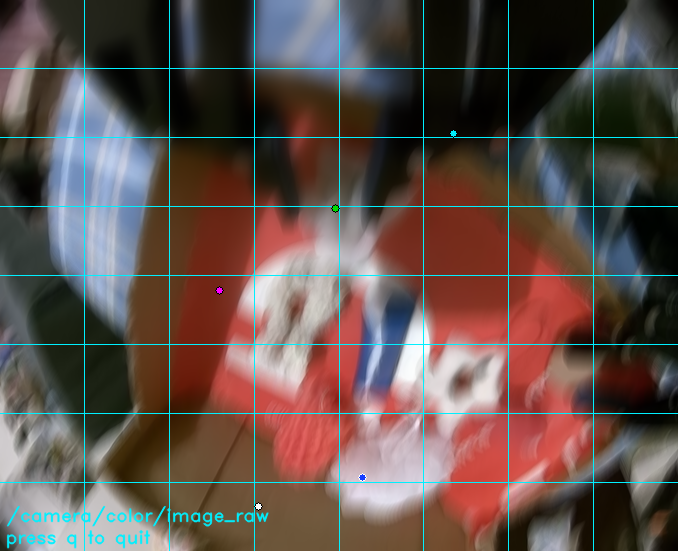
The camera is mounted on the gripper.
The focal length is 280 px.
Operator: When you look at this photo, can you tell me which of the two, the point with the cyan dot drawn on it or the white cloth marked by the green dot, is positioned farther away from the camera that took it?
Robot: the white cloth marked by the green dot
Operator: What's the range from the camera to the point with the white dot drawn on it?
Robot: 15.9cm
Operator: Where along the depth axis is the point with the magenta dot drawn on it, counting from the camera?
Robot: 17.5cm
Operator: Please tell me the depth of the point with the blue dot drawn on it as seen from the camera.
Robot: 14.8cm
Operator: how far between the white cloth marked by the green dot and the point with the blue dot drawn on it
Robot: 17.0cm
